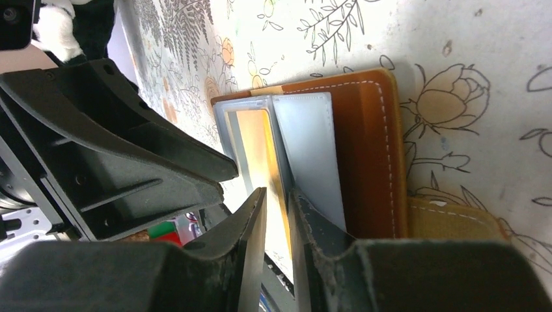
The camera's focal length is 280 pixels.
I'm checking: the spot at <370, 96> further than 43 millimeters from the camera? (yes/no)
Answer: yes
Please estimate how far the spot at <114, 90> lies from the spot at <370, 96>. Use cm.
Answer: 16.8 centimeters
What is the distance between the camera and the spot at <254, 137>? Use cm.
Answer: 15.2 centimeters
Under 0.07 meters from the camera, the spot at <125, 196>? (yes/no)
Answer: no
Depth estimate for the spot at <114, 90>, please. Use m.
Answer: 0.183 meters
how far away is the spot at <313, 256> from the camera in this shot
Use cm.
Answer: 6.4 centimeters
